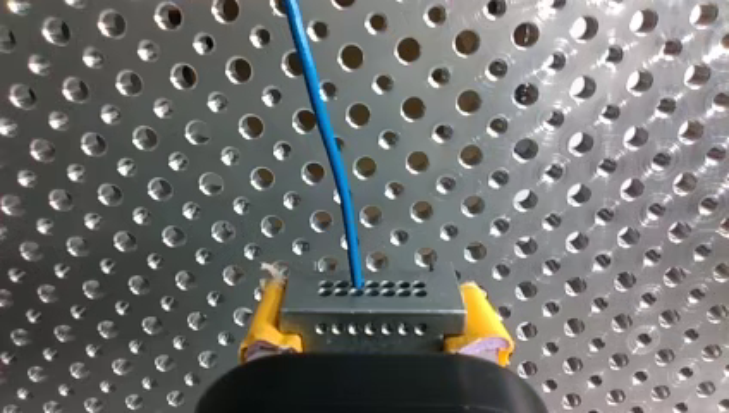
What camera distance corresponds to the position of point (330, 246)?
0.210 meters

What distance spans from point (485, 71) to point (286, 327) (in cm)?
11.6

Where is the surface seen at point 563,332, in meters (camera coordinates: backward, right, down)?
(-0.224, 0.085, 0.048)

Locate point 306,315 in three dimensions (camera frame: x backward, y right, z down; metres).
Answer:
(-0.121, -0.014, 0.022)

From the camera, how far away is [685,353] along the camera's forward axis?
227 mm

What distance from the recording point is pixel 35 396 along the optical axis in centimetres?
24.2

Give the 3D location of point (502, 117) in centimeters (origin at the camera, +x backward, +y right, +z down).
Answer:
(-18.9, 5.0, -3.8)

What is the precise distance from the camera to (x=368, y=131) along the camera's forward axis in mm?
192

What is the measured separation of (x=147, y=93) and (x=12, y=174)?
0.065m

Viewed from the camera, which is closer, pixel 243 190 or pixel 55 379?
pixel 243 190

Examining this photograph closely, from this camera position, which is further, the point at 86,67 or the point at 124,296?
the point at 124,296

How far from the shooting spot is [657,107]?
19.0 cm

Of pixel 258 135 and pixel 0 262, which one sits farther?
pixel 0 262

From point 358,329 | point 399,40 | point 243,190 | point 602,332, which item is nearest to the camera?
point 358,329

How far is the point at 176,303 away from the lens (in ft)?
0.727

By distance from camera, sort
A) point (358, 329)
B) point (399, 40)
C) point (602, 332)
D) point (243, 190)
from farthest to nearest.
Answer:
point (602, 332) → point (243, 190) → point (399, 40) → point (358, 329)

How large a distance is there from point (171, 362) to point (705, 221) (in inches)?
9.15

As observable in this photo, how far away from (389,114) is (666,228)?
0.118m

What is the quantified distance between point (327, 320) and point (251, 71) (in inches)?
4.09

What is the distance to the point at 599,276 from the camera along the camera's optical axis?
21.3 centimetres

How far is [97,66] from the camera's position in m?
0.185

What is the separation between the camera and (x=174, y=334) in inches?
8.94

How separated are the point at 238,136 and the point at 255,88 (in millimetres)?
19
